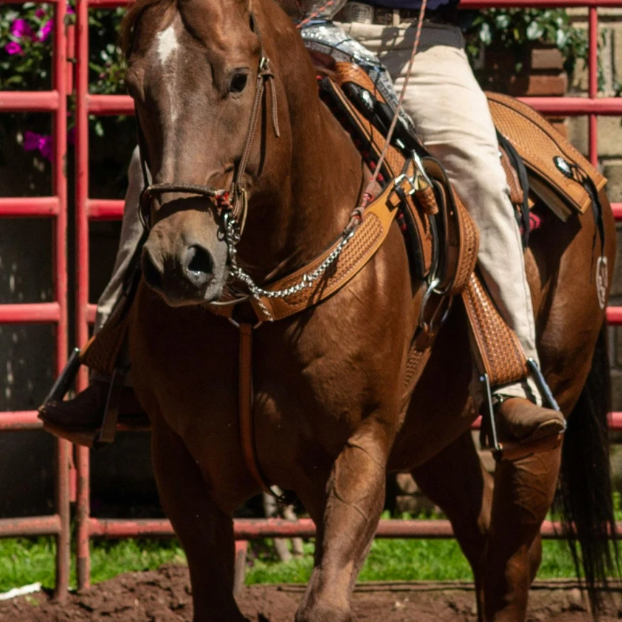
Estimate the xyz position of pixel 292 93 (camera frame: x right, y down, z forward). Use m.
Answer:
(-0.04, -0.49, 8.05)

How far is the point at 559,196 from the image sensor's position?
10744 mm

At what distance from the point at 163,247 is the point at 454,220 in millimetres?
2570

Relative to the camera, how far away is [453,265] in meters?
9.30

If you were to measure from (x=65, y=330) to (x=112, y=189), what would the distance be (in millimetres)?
3557

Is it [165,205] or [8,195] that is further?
[8,195]

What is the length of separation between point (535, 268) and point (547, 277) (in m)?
0.16

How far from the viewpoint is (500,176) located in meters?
9.82

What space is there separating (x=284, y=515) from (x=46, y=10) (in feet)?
7.80

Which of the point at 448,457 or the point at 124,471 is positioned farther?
the point at 124,471

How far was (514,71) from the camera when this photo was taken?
16139mm

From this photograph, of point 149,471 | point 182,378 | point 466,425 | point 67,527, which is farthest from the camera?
point 149,471

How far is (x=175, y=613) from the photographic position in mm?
12492

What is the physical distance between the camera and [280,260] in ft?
26.7

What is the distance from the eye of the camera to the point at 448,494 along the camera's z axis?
11343mm

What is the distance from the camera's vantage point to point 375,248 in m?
8.53

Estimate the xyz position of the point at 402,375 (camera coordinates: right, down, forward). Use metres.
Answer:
(0.23, 0.16, 8.89)

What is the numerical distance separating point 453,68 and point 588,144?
5050mm

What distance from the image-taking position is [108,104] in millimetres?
12854

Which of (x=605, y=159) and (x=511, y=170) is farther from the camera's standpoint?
(x=605, y=159)

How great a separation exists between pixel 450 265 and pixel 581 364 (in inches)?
78.9

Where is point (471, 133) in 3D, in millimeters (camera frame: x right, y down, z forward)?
(439, -484, 9760)

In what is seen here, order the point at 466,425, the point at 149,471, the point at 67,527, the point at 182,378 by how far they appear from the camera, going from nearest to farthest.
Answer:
the point at 182,378, the point at 466,425, the point at 67,527, the point at 149,471
